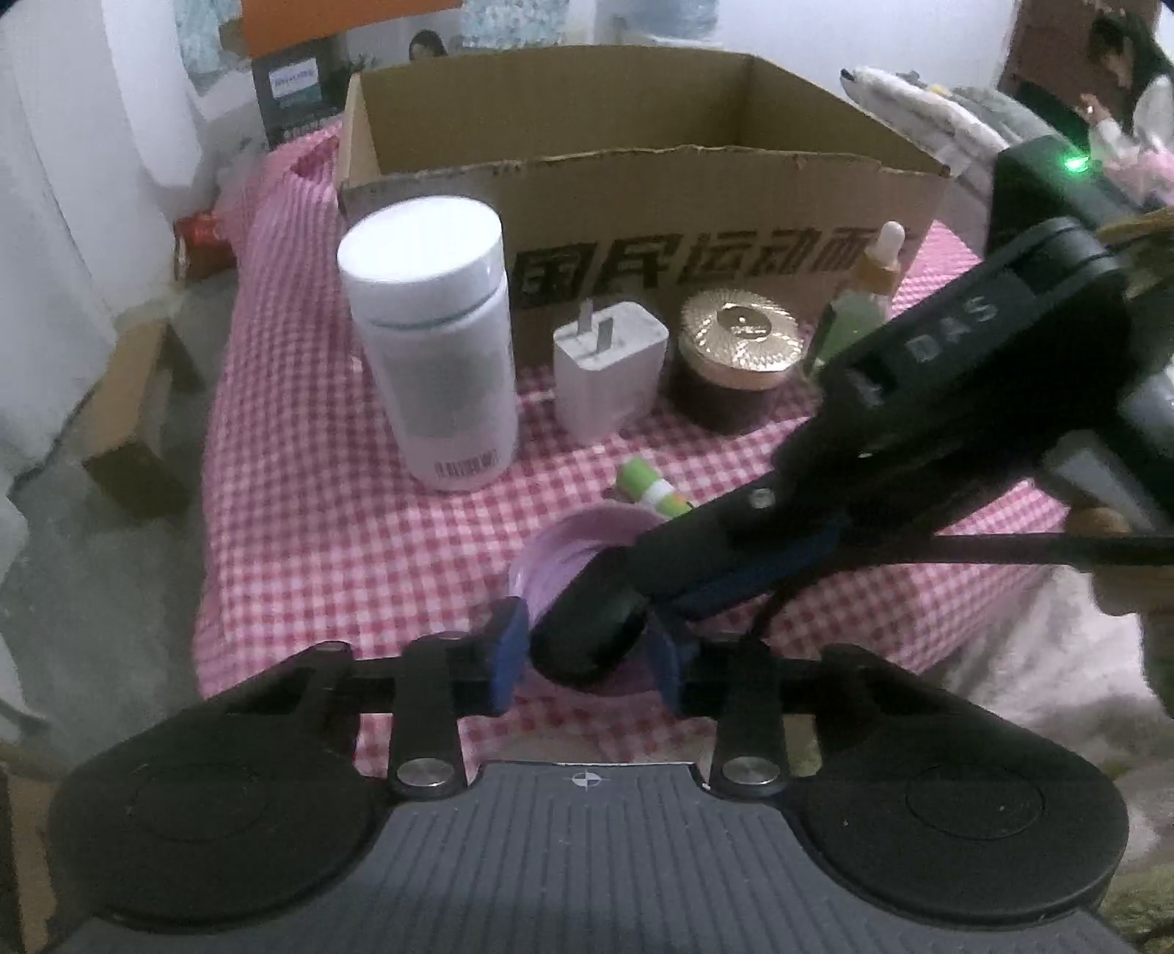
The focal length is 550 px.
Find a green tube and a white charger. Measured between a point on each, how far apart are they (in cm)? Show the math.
Green tube: at (654, 489), depth ≈ 21.5 cm
White charger: at (610, 368), depth ≈ 20.7 cm
Offset in the image plane ≈ 5.0 cm
Depth offset = 21.5 − 20.7 = 0.8 cm
Distance = √(offset in the image plane² + depth offset²) = √(5.0² + 0.8²) = 5.1 cm
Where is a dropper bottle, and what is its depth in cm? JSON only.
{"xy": [874, 287], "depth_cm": 21.4}
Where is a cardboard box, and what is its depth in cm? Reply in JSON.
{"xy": [734, 221], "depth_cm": 21.9}
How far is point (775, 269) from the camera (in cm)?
25.3
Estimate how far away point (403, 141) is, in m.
0.299
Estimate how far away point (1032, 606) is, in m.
0.263
